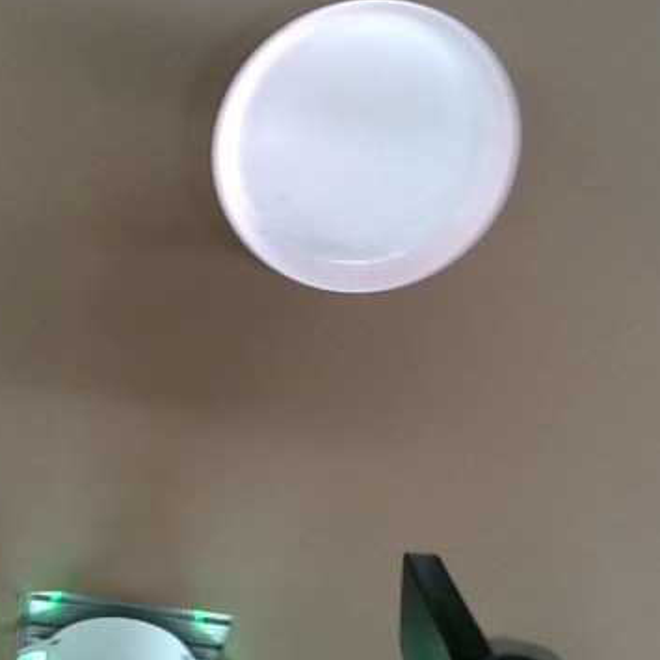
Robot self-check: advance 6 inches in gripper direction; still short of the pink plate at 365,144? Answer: Yes
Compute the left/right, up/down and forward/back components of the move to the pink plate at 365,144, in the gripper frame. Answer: 3.6 inches to the right; 5.1 inches up; 12.2 inches forward
